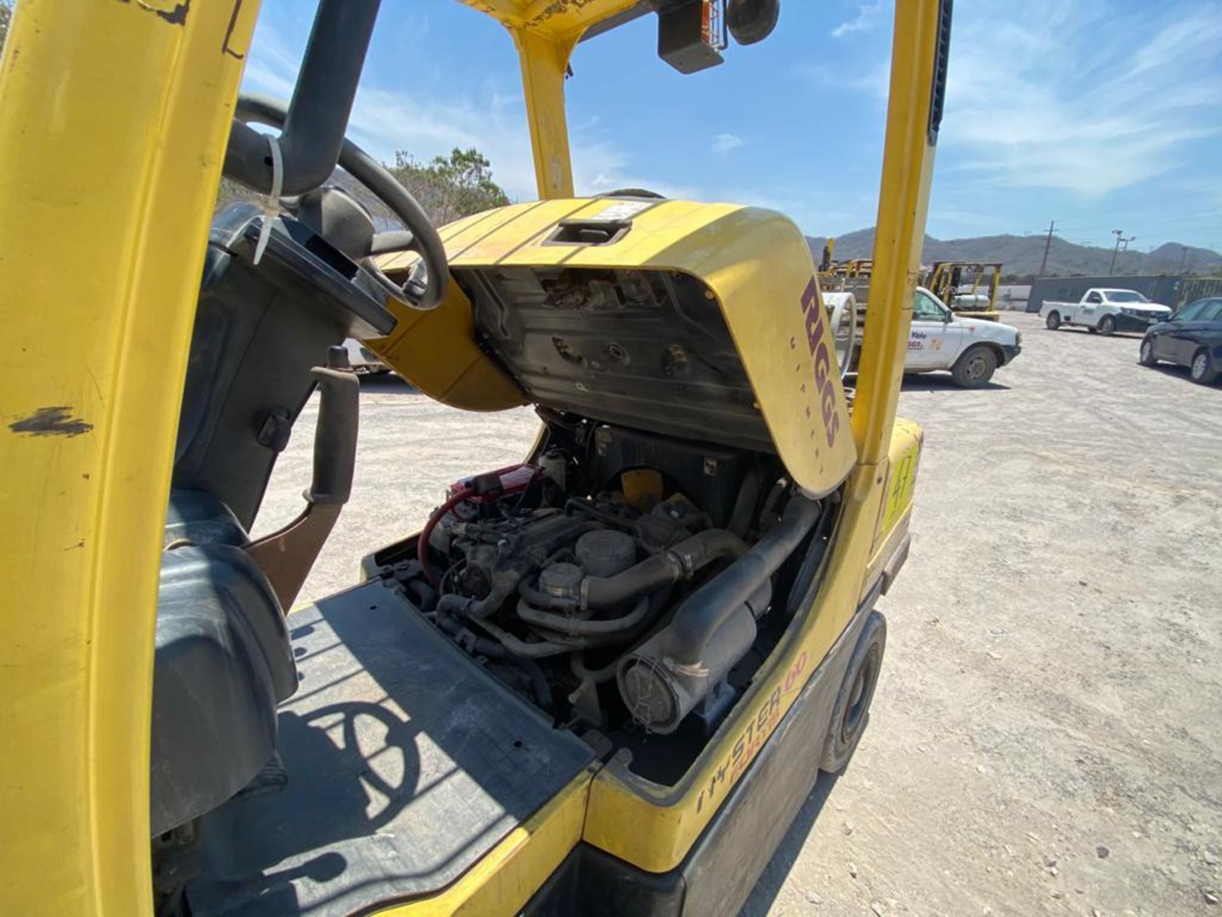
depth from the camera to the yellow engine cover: 143 centimetres
